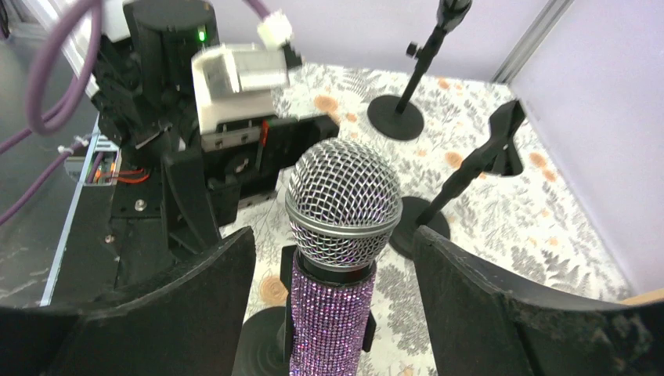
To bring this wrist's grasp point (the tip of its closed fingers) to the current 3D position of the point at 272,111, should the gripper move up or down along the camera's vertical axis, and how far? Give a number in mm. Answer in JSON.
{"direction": "up", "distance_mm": 78}

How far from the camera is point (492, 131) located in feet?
1.179

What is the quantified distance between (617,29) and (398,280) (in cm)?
60.7

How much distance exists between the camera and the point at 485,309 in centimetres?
7.8

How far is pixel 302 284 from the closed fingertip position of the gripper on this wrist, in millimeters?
27

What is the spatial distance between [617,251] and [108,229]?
0.814 m

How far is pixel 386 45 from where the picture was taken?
0.741 m

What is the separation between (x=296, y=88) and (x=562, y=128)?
1.850 feet

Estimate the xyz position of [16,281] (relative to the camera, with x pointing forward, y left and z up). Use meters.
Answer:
(0.367, 0.349, -0.098)

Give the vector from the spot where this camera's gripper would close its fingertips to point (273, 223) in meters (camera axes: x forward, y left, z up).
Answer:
(0.330, 0.086, -0.027)

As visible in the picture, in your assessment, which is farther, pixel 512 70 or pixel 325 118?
pixel 512 70

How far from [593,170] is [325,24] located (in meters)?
0.599

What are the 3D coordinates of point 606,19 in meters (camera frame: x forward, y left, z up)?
(0.625, -0.506, 0.322)

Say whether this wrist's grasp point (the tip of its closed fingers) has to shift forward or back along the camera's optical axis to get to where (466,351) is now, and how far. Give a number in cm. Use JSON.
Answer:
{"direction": "back", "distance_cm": 6.0}

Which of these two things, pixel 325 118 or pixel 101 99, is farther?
pixel 101 99

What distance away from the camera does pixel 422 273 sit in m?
0.134

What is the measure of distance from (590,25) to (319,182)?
79.3cm

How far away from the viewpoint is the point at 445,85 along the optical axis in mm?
767

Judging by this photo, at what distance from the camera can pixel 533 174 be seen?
66.8 centimetres

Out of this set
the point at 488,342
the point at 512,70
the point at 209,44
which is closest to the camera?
the point at 488,342

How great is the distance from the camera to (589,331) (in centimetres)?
4.7

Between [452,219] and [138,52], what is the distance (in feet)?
1.584

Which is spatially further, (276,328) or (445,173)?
(445,173)

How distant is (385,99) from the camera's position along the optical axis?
666 mm

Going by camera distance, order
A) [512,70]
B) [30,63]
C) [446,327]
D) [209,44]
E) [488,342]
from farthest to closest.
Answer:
[512,70], [30,63], [209,44], [446,327], [488,342]

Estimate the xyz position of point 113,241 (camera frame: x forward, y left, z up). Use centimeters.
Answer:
(41.2, 27.2, -6.1)

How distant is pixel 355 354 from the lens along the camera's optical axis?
0.578 ft
